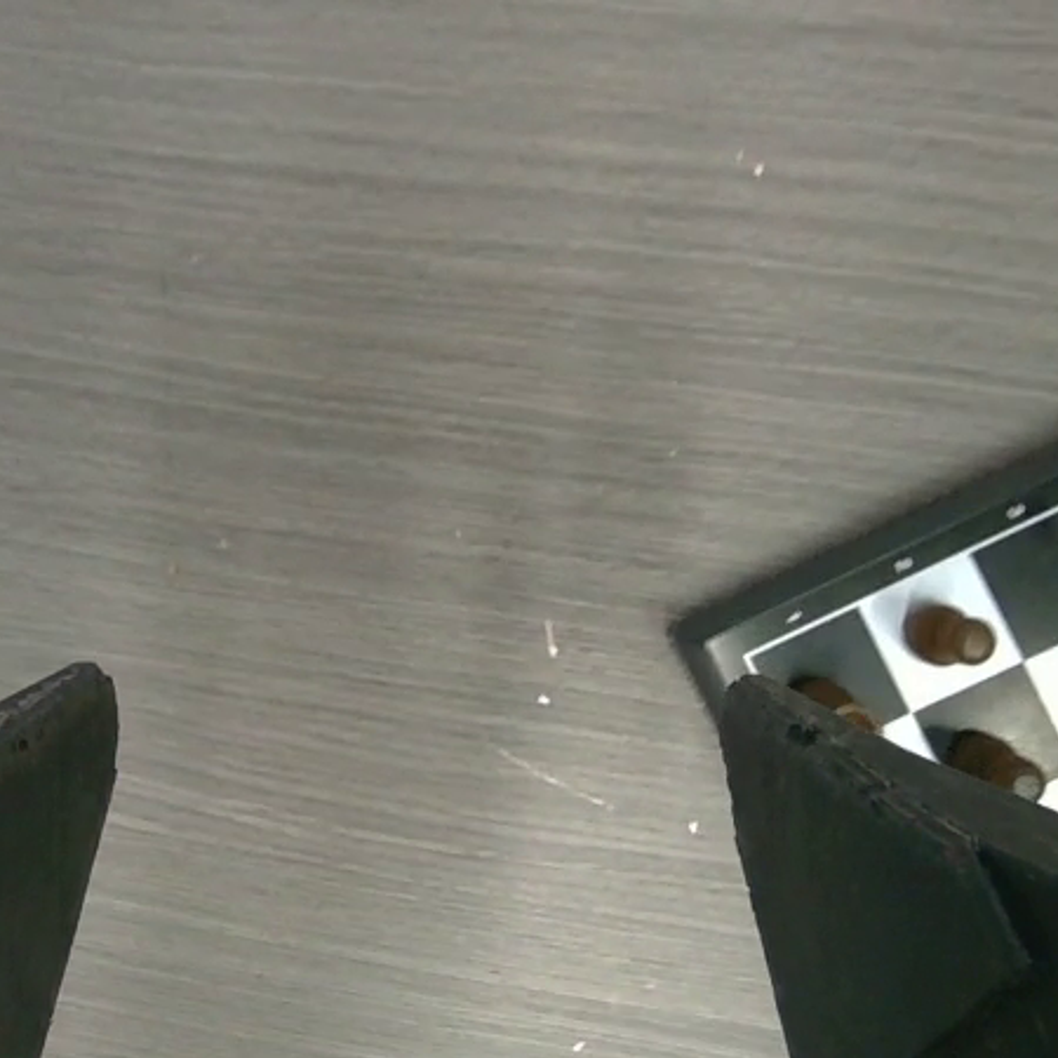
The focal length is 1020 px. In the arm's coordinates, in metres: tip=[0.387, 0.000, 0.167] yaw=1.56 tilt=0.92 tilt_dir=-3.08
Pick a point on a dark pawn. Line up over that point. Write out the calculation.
Dark pawn: pixel (948, 635)
Where the gripper would land: (470, 653)
Error right in the picture: about 0.124 m
Error up in the picture: about 0.006 m
Picture right, in the arm's axes = (cos(yaw), sin(yaw)) = (cos(1.56), sin(1.56)) = (0.011, 1.000)
Picture up, in the arm's axes = (-sin(yaw), cos(yaw)) = (-1.000, 0.011)
Move = error right * picture right + error up * picture up = 0.124 * (0.011, 1.000) + 0.006 * (-1.000, 0.011) = (-0.005, 0.124) m
Goal = tip + move = (0.387, 0.000) + (-0.005, 0.124) = (0.382, 0.124) m
Length of the move = sqrt((-0.005)^2 + 0.124^2) = 0.124 m
Already lined up (within 0.02 m)? 0.124 >= 0.02, so no
